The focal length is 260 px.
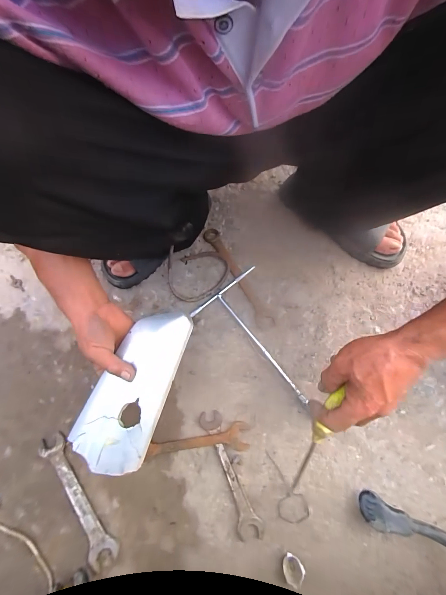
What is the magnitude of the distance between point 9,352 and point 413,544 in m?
0.753

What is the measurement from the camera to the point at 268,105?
22.9cm

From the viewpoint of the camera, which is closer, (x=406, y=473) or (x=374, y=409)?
(x=374, y=409)

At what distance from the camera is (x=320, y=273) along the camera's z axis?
54.2 cm

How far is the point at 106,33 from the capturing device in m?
0.174

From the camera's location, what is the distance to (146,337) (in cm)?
39.1

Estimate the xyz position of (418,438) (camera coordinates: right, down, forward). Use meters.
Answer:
(0.325, 0.235, 0.439)

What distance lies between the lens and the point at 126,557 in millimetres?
398

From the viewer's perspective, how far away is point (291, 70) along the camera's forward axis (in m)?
0.200

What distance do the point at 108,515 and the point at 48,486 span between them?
11.5cm

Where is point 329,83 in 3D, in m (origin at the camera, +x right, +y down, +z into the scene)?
(0.091, -0.182, 0.224)

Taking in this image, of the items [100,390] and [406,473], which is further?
[406,473]

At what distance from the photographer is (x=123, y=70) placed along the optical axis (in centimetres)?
17.8

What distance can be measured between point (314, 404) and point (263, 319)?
0.204 metres

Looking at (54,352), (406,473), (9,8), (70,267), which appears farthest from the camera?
(54,352)

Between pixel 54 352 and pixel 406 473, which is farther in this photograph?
pixel 54 352

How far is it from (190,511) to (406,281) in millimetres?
575

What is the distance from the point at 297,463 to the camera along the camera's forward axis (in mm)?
435

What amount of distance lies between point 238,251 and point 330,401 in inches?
13.37

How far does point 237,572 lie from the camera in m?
0.387

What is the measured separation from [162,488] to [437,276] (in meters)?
0.650

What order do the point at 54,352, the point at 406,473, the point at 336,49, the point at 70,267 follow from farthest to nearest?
the point at 54,352, the point at 406,473, the point at 70,267, the point at 336,49

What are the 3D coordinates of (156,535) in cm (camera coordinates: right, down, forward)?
(-10.4, 37.2, 41.1)
